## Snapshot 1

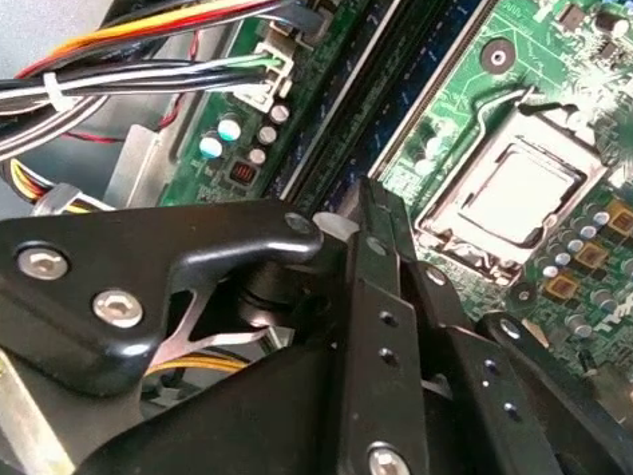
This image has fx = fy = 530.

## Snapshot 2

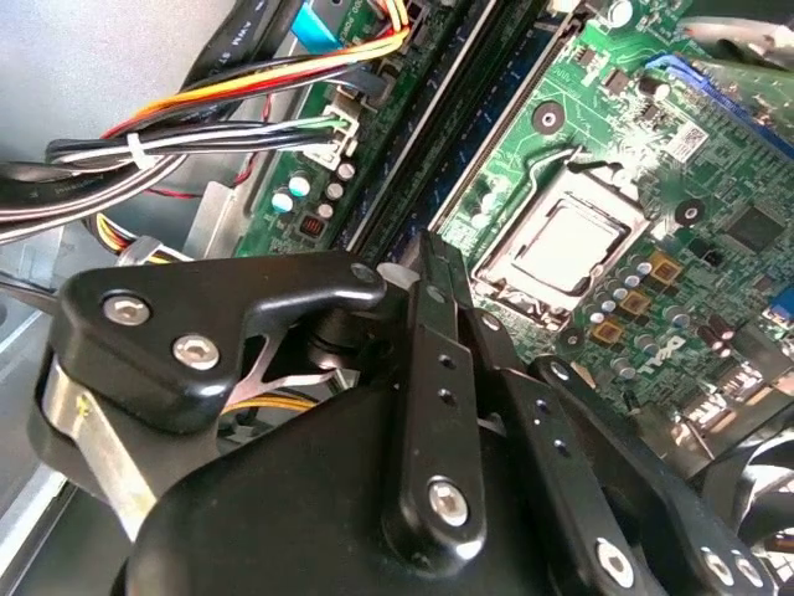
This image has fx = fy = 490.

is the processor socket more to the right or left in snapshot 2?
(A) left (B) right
B
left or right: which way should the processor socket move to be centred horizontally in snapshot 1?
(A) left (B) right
A
